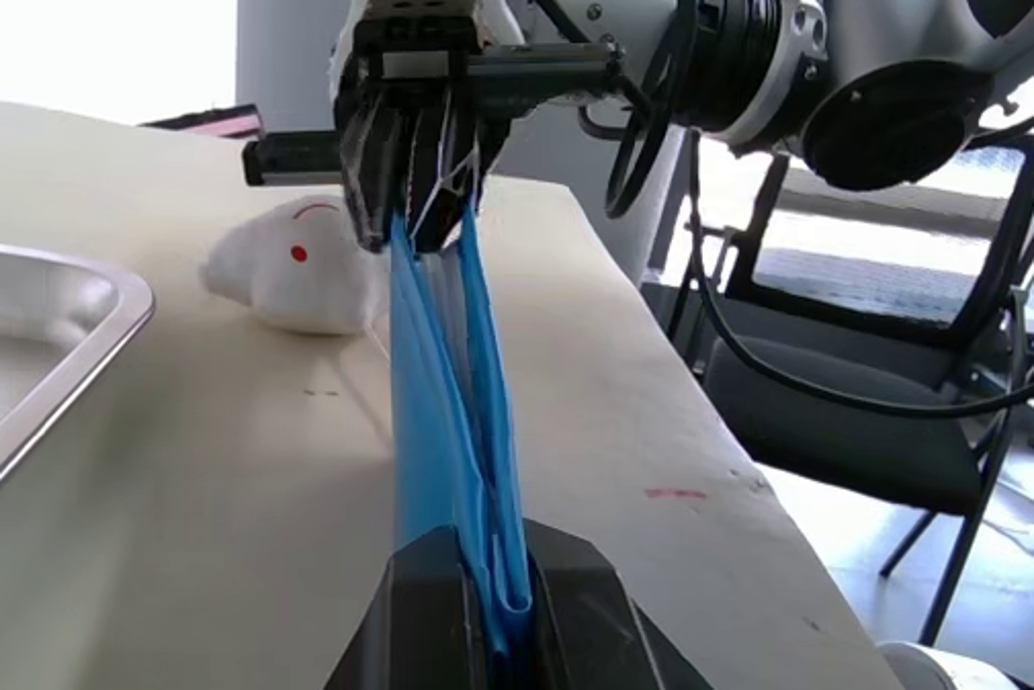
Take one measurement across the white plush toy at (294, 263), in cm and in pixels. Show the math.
Physical size: about 4.8 cm
Edge pixels: (294, 201), (294, 330)
Size in pixels = 330 - 201 = 129 px
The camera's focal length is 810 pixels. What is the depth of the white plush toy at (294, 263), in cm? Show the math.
Distance = focal length * physical size / size in pixels = 810 * 4.8 / 129 = 30.1 cm
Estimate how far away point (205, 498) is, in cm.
22.8
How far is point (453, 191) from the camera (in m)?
0.20
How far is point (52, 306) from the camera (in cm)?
29.0
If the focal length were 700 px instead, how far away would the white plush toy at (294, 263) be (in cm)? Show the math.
Distance = focal length * physical size / size in pixels = 700 * 4.8 / 129 = 26.0 cm
